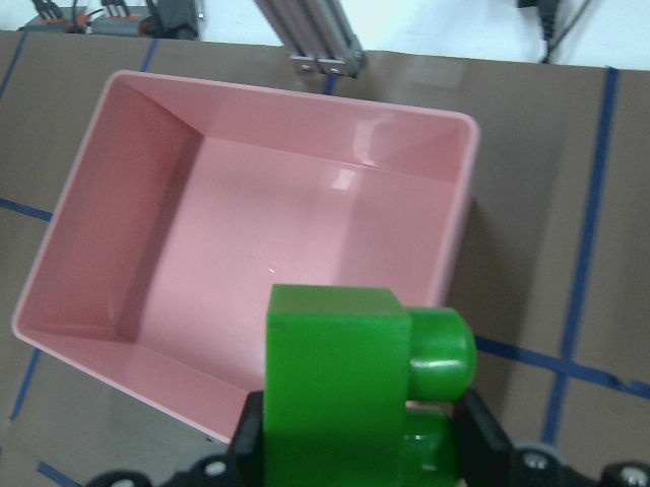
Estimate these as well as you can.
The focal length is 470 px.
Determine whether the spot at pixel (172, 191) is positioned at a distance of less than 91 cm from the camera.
yes
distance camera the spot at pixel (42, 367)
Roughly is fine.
about 49 cm
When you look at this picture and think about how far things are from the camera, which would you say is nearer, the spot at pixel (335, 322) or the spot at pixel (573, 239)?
the spot at pixel (335, 322)
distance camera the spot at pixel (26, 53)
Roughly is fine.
about 64 cm
